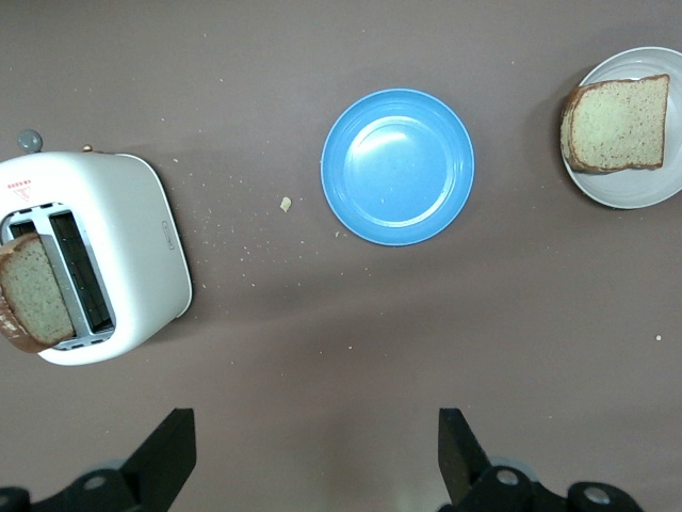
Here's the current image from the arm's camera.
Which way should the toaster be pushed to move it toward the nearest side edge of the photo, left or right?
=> Left.
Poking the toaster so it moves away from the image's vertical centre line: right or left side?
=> Right.
